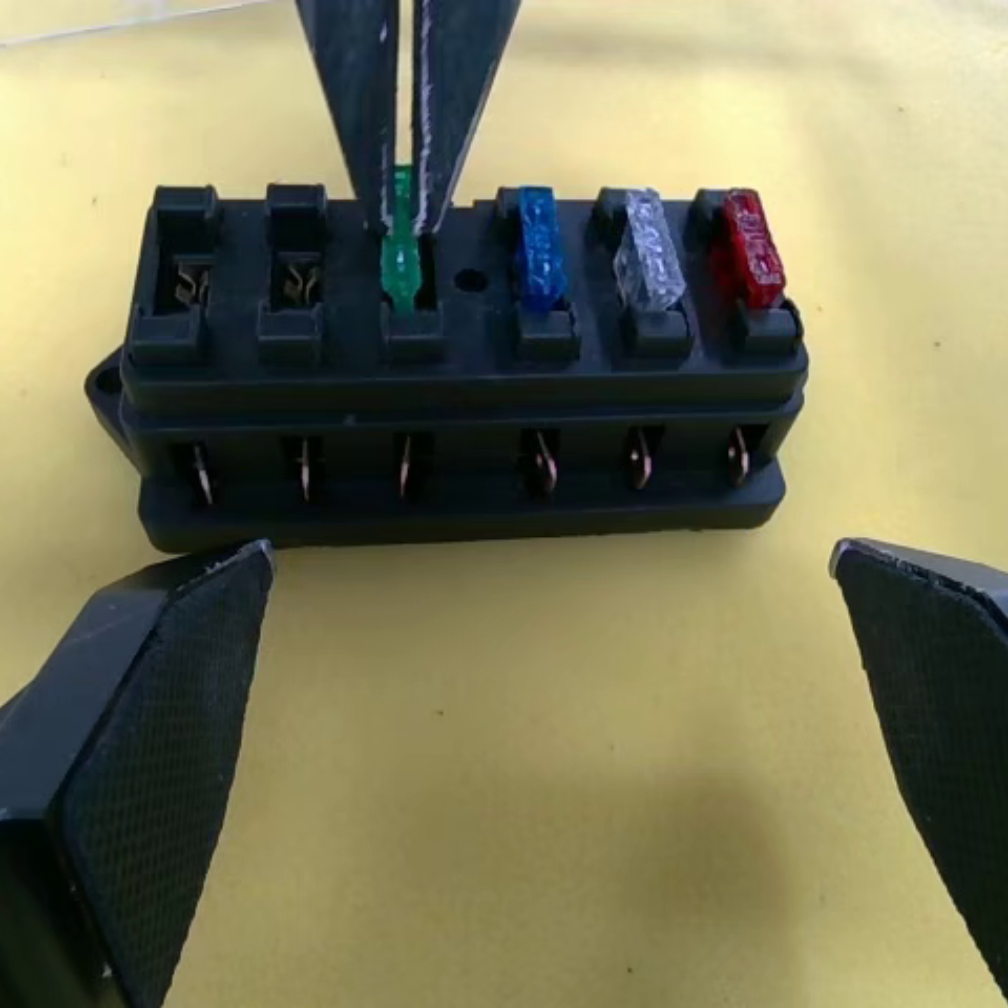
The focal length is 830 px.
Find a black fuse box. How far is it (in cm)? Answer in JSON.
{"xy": [282, 408], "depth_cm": 10.6}
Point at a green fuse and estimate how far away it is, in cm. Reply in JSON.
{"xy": [400, 261], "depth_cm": 10.4}
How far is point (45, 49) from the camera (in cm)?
18.2
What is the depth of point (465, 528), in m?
0.120
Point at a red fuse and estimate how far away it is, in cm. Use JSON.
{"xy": [759, 267], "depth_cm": 11.0}
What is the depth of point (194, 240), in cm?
11.4
